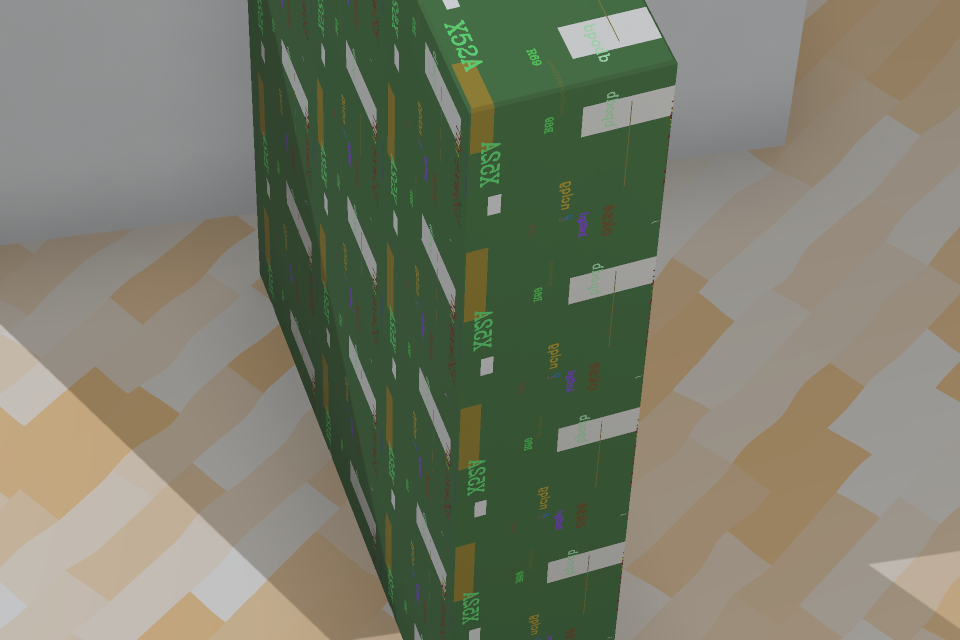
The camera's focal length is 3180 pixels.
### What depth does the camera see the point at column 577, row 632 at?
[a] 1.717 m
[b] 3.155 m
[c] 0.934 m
c

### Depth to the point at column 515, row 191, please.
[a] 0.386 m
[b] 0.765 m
b

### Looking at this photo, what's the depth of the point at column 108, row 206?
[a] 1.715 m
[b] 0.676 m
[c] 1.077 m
c

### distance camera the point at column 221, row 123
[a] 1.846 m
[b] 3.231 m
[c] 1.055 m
c

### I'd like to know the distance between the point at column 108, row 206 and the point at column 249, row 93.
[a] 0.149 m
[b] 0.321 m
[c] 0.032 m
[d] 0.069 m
d

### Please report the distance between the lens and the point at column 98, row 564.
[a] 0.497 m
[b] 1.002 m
b

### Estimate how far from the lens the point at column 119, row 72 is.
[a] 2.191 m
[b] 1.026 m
b

